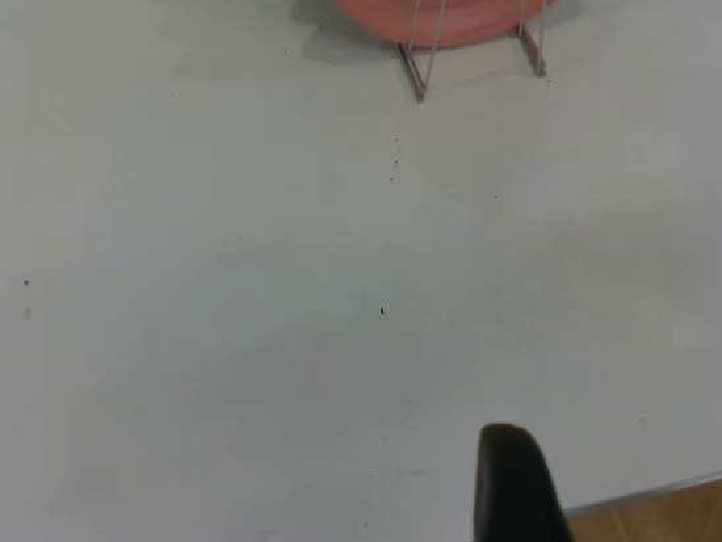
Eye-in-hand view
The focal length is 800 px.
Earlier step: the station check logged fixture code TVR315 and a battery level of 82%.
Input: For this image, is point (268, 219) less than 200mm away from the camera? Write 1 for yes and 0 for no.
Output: 0
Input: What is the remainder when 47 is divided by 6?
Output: The remainder is 5.
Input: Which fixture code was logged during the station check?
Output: The logged fixture code was TVR315.
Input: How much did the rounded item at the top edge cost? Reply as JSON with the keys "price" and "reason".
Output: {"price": null, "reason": "The price can't be told from the photo."}
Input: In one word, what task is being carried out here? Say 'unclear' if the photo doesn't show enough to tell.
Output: Unclear
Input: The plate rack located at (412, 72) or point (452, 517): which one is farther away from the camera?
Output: The plate rack located at (412, 72)
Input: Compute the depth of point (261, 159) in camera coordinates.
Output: ~529mm
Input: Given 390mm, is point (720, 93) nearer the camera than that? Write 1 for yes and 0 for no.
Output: 0
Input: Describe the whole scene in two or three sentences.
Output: A pale, mostly empty surface dotted with small dark specks fills most of the view. At the top edge, part of a rounded reddish-pink object appears with a thin wire stand. A blurry black gripper finger pokes in from the bottom, and a brown area shows at the lower right corner.
